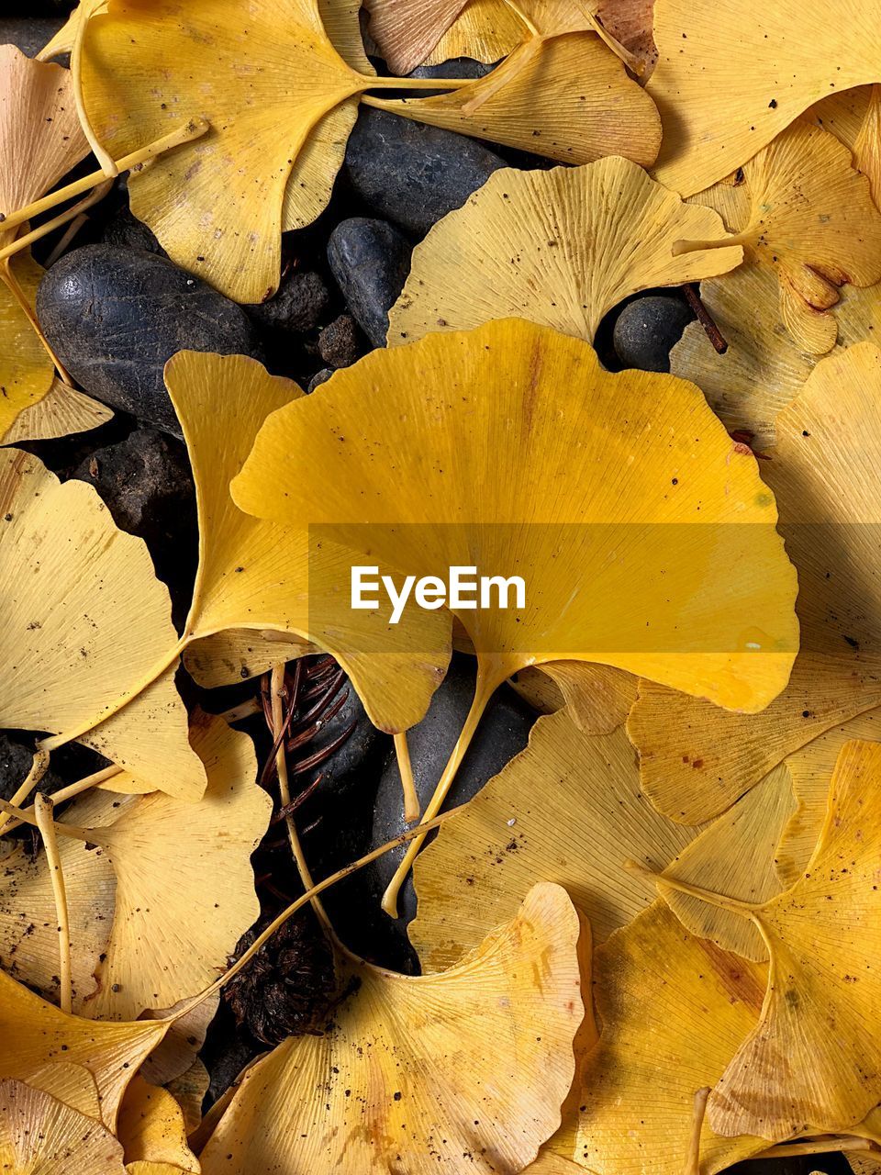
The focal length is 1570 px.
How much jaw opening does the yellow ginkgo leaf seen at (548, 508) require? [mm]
Best guess: 69 mm.
